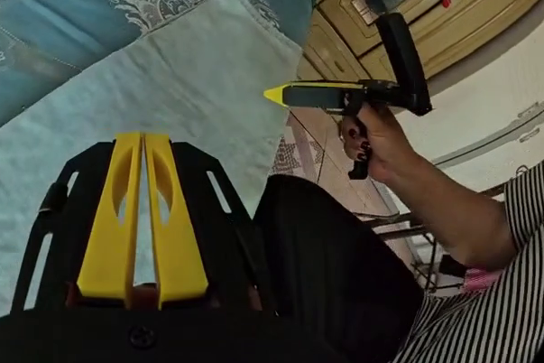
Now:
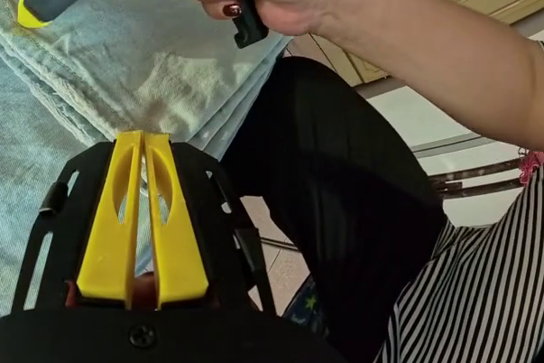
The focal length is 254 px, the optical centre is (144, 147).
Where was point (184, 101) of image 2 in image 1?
hidden
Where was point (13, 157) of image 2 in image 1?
hidden
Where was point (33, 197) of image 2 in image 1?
hidden
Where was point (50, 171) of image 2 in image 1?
hidden
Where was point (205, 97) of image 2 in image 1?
hidden
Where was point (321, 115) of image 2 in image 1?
[307, 236]
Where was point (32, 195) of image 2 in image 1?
hidden
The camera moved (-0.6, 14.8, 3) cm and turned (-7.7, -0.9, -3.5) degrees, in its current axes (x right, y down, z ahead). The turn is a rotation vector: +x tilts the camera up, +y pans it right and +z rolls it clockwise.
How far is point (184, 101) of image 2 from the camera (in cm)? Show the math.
Same point in image 1: hidden, so can't triangulate
Depth ≈ 24.9 cm
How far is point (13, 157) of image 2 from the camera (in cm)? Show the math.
Same point in image 1: hidden, so can't triangulate
Depth ≈ 20.5 cm
